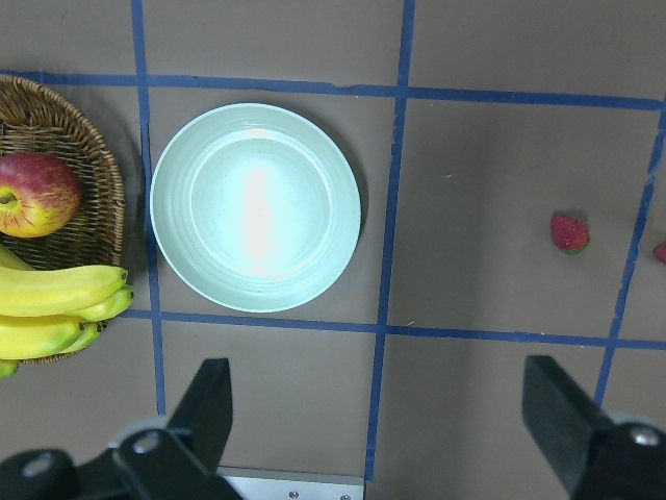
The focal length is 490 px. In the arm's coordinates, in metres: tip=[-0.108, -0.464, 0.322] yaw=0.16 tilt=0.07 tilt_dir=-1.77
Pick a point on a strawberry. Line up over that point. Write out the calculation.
Strawberry: pixel (569, 233)
Where the gripper would land: (368, 199)
Gap right in the picture ≈ 0.187 m
Gap up in the picture ≈ -0.031 m
Picture right, in the arm's axes = (cos(yaw), sin(yaw)) = (cos(0.16), sin(0.16)) = (0.987, 0.159)
Picture up, in the arm's axes = (-sin(yaw), cos(yaw)) = (-0.159, 0.987)
Move = gap right × picture right + gap up × picture up = 0.187 × (0.987, 0.159) + (-0.031) × (-0.159, 0.987) = (0.189, -0.001) m
Goal = tip + move = (-0.108, -0.464) + (0.189, -0.001) = (0.081, -0.465) m
Length of the move = √(0.189² + (-0.001)²) = 0.189 m
Lined up already (within 0.02 m)? 0.189 ≥ 0.02, so no
